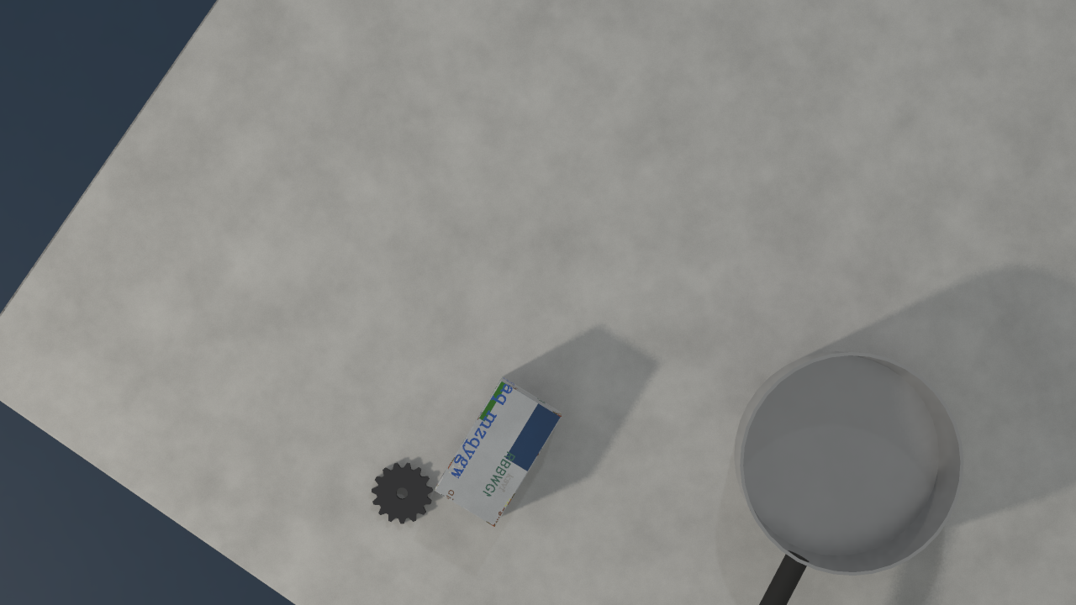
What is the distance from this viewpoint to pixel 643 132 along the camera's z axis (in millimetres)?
2589

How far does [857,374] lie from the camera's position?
2588mm

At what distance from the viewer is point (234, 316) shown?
102.02 inches

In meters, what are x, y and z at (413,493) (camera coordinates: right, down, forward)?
(-0.116, 0.178, 2.584)

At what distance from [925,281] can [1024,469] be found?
0.652 feet

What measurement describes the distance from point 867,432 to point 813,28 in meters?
0.380

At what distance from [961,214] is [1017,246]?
0.198 feet

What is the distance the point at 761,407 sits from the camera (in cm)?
258.9

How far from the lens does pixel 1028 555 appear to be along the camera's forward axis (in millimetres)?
2595

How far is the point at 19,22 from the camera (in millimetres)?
3221

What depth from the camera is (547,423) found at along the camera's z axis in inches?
98.98

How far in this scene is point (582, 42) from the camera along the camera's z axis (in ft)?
8.490

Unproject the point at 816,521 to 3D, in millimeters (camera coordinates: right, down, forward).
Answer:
(260, 204, 2590)

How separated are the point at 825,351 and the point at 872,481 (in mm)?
128
